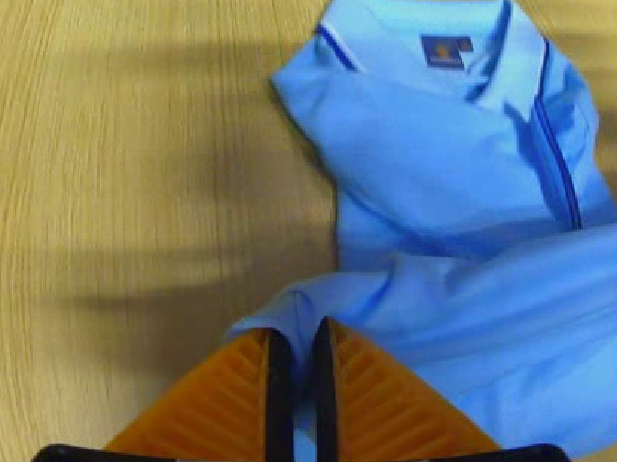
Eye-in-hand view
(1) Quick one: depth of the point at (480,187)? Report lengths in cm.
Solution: 26.3
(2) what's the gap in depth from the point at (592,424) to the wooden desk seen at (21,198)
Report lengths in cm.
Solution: 3.4
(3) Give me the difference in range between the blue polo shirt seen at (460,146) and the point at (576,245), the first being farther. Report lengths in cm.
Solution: 7.6
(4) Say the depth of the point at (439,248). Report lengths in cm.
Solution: 25.1
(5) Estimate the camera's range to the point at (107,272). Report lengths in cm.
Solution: 23.5
